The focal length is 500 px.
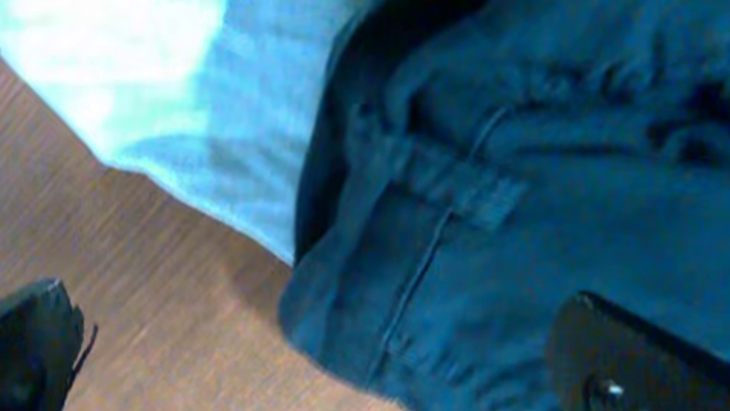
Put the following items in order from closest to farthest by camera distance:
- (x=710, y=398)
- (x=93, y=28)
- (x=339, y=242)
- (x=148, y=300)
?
1. (x=710, y=398)
2. (x=339, y=242)
3. (x=93, y=28)
4. (x=148, y=300)

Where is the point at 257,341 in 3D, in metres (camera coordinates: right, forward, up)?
(-0.044, 0.195, -0.055)

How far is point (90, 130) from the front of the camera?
0.181 meters

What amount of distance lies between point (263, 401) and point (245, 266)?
2.21 inches

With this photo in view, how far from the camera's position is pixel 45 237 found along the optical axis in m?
0.191

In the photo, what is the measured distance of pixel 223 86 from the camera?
17.5cm

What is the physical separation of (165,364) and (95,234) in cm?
6.1

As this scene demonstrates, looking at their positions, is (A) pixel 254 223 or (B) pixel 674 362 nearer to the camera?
(B) pixel 674 362

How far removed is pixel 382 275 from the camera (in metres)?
0.143

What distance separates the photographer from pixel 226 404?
0.196m

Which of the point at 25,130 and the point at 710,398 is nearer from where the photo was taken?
the point at 710,398

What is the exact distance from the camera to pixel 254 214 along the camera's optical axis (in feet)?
0.607

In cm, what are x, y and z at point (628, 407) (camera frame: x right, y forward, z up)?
(4.5, 8.7, -3.5)

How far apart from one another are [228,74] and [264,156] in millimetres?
32

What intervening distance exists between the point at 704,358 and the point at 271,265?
0.148 meters

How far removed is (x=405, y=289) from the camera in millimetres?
140

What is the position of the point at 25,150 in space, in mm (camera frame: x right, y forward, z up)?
(-138, 189, 23)

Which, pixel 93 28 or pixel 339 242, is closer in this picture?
pixel 339 242

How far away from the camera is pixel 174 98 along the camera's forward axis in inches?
6.99

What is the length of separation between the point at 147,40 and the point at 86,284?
0.331 ft

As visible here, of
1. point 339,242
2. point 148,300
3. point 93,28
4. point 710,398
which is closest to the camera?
point 710,398

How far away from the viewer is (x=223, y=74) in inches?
6.86
